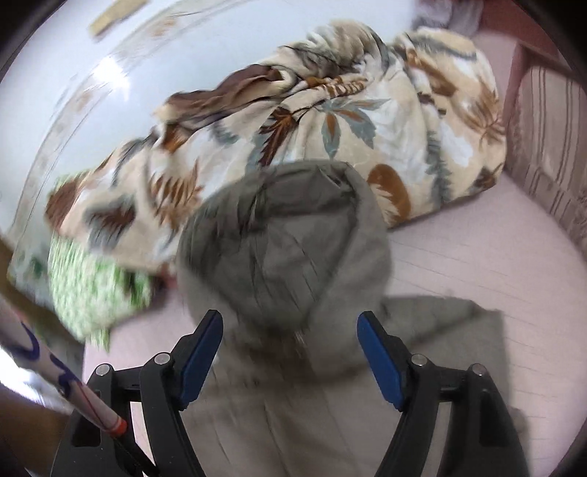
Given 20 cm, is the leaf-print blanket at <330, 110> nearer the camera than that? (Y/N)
N
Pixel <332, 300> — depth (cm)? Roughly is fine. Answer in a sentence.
The z-distance from the camera to pixel <332, 300> is 27 cm.
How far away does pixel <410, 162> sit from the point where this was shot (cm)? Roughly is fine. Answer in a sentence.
The z-distance from the camera to pixel <410, 162> is 28 cm.
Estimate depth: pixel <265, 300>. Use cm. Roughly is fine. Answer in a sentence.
Pixel <265, 300> has a depth from the camera of 32 cm.
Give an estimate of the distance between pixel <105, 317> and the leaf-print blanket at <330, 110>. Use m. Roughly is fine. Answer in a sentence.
The 3D distance between pixel <105, 317> and the leaf-print blanket at <330, 110> comes to 0.62 m.
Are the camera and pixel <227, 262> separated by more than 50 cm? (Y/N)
N
